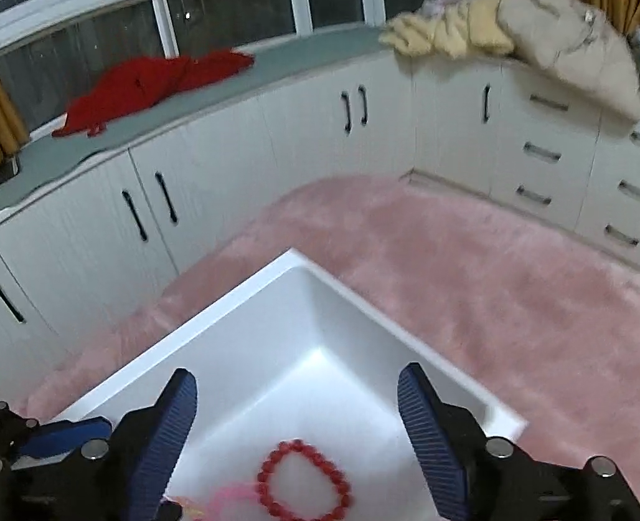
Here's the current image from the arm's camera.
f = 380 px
> hey which is further back, pixel column 355, row 482 or pixel column 435, row 227
Pixel column 435, row 227 lies farther out.
> Identify the one closer to the camera: pixel column 564, row 420 or pixel column 450, row 447.
Pixel column 450, row 447 is closest.
> Under 60 centimetres from the camera, pixel column 627, row 282? Return a boolean.
True
> Between pixel column 223, row 166 and pixel column 627, row 282, how far is it?
I get 85 centimetres.
> Is pixel column 227, row 286 nearer the camera than pixel column 223, row 166 is? Return a boolean.
True
